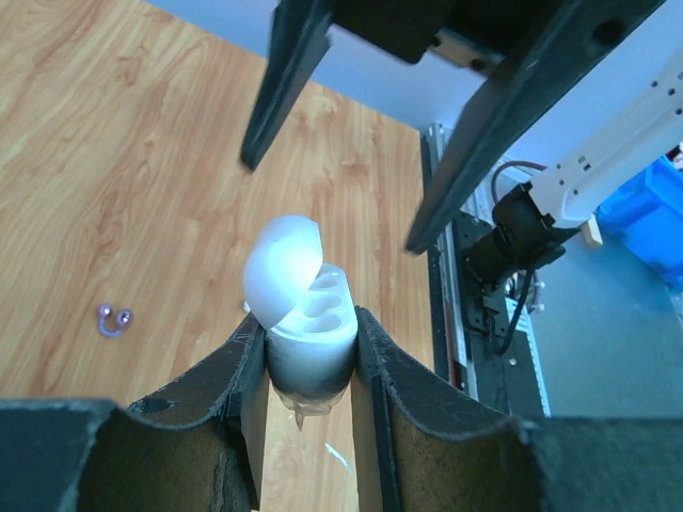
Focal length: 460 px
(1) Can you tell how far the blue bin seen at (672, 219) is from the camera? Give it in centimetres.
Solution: Approx. 82.1 cm.
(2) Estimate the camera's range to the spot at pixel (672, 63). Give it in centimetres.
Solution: Approx. 41.1 cm.
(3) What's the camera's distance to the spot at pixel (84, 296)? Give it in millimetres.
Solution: Approx. 381 mm.
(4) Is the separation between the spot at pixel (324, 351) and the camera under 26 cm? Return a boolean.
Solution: True
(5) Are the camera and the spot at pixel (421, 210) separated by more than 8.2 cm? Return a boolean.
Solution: True
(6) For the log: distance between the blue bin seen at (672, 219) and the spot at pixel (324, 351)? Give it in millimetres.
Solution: Approx. 919 mm.
